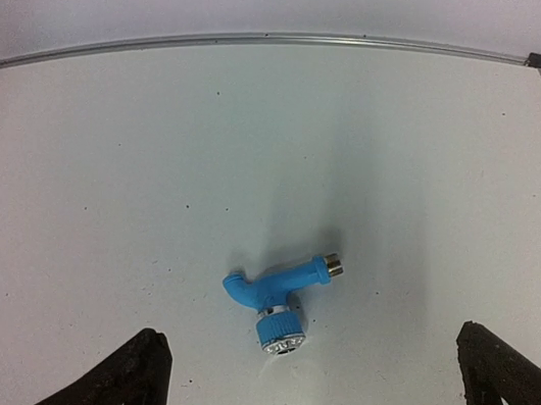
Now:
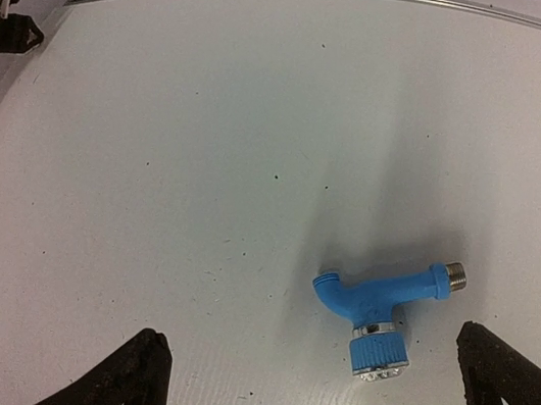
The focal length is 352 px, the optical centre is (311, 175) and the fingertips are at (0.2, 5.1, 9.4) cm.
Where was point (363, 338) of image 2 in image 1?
[264, 319]
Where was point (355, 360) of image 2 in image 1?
[261, 337]
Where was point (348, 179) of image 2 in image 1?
[244, 200]
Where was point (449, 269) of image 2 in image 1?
[327, 259]
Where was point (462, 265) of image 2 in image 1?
[338, 255]
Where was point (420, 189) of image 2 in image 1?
[302, 200]
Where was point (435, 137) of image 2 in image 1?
[312, 157]
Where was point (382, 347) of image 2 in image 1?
[278, 323]
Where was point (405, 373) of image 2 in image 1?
[307, 345]
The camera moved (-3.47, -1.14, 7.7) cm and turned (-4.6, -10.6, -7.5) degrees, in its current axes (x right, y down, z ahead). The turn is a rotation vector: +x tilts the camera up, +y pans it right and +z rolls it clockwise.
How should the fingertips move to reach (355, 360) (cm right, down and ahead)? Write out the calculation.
In image 1: (261, 337)
Lens distortion: too large to triangulate
Depth ≈ 20.6 cm
Right of the camera ≈ 2.9 cm
Down from the camera ≈ 12.1 cm
From the fingertips = (right, down, depth) - fingertips = (2.9, 12.1, 20.6) - (0.2, 5.1, 9.4) = (2.7, 7.0, 11.2) cm
Would the fingertips close on that exact spot? no
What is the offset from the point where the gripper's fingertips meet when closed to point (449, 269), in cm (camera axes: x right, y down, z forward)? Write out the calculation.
In image 1: (327, 259)
Lens distortion: too large to triangulate
Depth ≈ 23.0 cm
Right of the camera ≈ 9.8 cm
Down from the camera ≈ 6.7 cm
From the fingertips = (right, down, depth) - fingertips = (9.8, 6.7, 23.0) - (0.2, 5.1, 9.4) = (9.6, 1.6, 13.6) cm
Would the fingertips close on that exact spot? no
